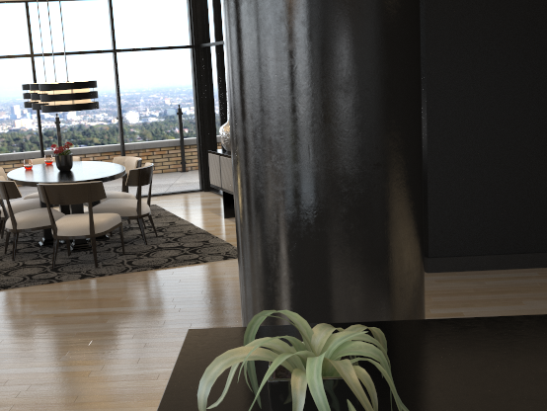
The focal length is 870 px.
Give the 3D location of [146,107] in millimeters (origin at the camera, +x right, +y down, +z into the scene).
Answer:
(-1768, -1363, 12164)

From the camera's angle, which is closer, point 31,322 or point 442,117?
point 31,322

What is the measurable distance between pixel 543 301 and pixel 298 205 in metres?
3.55

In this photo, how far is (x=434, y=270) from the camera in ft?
23.2

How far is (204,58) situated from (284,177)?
30.6 ft

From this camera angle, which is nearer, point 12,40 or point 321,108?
point 321,108

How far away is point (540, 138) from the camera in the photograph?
692cm

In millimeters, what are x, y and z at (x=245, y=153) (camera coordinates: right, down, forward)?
(-102, -185, 3151)

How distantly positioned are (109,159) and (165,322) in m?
6.38

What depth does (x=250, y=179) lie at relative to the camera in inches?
124

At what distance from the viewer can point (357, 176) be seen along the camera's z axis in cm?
317

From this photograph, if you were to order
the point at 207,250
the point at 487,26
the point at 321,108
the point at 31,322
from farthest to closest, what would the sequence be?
the point at 207,250, the point at 487,26, the point at 31,322, the point at 321,108

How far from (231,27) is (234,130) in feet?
1.20

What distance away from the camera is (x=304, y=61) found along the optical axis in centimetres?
304

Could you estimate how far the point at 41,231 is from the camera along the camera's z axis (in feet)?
32.4

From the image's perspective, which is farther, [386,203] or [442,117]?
[442,117]

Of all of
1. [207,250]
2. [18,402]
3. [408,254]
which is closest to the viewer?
[408,254]

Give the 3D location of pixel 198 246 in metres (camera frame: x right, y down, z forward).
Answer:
(-0.74, 0.41, 8.57)

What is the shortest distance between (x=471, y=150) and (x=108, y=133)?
21.0ft

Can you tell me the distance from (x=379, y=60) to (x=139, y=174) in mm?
5725

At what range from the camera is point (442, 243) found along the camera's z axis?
23.2 feet

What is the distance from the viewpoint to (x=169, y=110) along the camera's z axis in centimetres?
1229

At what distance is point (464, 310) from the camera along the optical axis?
5.99 meters
